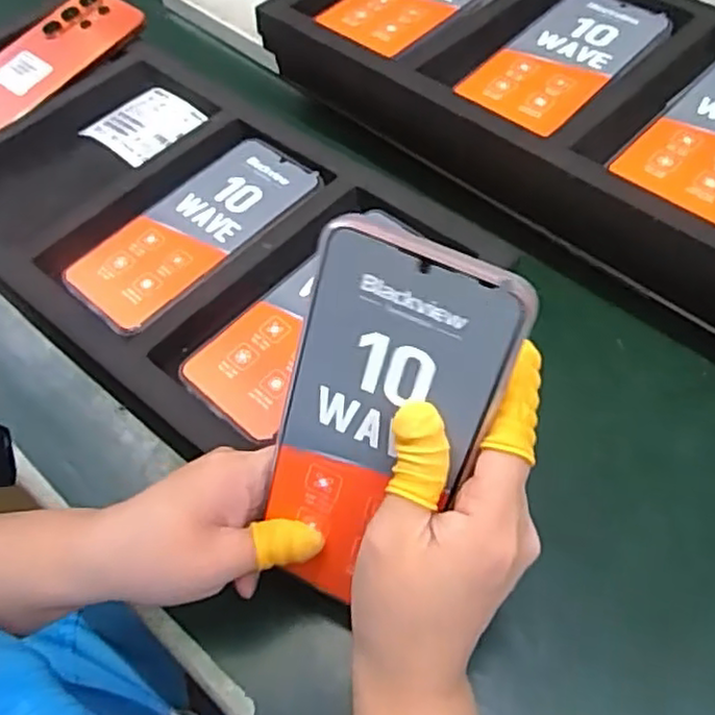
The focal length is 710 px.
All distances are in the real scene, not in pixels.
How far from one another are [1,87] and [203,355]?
0.33 metres

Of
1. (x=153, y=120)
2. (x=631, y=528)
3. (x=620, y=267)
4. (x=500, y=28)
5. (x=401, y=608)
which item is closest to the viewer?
(x=401, y=608)

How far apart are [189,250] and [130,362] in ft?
0.31

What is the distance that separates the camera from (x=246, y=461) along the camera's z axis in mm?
317

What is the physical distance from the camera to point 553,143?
1.371 ft

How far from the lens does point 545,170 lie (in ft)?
1.35

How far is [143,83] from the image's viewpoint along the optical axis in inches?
22.56

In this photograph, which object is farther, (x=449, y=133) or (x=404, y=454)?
(x=449, y=133)

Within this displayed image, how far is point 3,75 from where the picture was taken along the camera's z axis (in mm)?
572

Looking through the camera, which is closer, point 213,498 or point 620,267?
point 213,498

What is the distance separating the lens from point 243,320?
429mm

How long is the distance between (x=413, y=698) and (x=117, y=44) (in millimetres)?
542

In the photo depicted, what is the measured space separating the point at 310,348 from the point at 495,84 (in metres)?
0.28

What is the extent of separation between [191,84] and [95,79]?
0.08 meters

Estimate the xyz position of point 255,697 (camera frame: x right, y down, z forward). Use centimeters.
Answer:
(-4.8, 16.1, 33.8)

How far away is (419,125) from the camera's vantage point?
45.9 centimetres

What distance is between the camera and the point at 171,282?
446mm

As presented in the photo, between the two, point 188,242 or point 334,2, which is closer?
point 188,242

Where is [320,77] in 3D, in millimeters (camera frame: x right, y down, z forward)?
(-26, -194, 493)

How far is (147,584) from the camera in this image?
0.985 ft

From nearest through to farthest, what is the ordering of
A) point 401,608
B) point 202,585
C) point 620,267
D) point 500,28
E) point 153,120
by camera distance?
point 401,608, point 202,585, point 620,267, point 500,28, point 153,120

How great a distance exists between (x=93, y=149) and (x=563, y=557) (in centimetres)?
44.1

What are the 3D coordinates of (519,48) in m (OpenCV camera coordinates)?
(0.111, -0.212, 0.488)
